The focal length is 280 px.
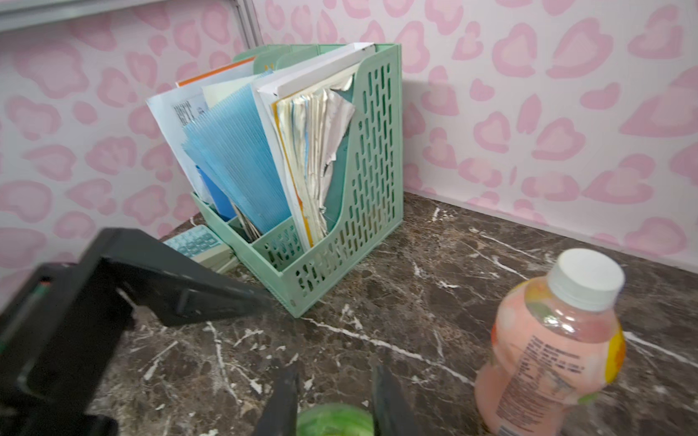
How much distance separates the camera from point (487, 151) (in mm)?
503

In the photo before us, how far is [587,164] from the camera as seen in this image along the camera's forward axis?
1.401 feet

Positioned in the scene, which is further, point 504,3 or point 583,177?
point 583,177

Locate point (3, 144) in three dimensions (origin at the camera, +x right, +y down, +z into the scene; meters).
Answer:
(-0.555, -0.110, 0.421)

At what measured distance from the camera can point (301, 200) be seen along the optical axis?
1.185 feet

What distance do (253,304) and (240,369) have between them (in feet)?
0.913

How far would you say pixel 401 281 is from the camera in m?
0.432

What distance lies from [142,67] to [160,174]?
0.657 ft

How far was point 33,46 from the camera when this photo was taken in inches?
16.56

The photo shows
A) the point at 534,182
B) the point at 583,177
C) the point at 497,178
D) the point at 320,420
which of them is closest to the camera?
the point at 320,420

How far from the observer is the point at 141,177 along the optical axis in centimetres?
58.4

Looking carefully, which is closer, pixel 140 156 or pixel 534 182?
pixel 534 182

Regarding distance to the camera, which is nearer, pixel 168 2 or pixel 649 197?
pixel 649 197

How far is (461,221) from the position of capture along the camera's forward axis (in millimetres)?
515

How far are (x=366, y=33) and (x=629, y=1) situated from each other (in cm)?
35.1

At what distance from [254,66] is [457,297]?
0.474 m

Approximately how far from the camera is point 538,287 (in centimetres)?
19.3

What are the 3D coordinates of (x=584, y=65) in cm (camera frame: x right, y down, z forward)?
(29.8, -18.1, 37.6)

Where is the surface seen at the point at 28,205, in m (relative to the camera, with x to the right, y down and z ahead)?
(-0.561, -0.020, 0.459)

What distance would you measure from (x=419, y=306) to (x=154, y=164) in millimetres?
610

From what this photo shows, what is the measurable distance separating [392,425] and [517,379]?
19.1 cm

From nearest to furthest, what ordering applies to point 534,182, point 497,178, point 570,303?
1. point 570,303
2. point 534,182
3. point 497,178

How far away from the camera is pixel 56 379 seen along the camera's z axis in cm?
10.2
